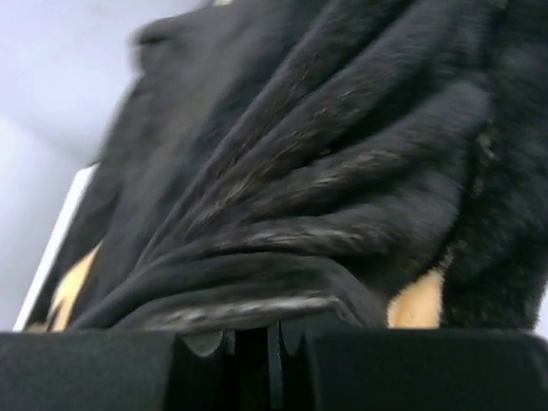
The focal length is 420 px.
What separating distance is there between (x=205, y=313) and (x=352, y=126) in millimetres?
72

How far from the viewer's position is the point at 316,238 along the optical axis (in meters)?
0.104

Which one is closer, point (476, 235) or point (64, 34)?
point (476, 235)

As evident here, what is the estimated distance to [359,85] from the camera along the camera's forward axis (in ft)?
0.418

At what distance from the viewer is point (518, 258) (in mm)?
130

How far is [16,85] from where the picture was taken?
0.669m

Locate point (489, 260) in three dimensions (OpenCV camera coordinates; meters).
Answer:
(0.066, 0.017, 0.129)

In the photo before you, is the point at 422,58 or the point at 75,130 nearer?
the point at 422,58

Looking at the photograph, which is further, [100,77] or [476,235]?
[100,77]

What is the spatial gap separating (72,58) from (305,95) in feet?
1.964

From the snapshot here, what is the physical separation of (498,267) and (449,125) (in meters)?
0.047

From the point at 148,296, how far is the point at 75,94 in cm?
68.5

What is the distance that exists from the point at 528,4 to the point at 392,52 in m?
0.053

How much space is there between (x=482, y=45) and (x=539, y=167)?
0.143 feet

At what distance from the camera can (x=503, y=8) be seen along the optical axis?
0.141 meters

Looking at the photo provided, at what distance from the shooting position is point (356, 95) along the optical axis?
4.97 inches

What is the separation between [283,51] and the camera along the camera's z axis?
159mm

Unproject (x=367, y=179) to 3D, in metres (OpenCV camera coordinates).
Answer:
(0.026, -0.008, 0.118)

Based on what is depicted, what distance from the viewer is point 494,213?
13.1cm

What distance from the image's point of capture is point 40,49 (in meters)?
0.598

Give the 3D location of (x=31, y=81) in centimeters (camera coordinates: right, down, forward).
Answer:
(-40.0, -20.3, 65.8)
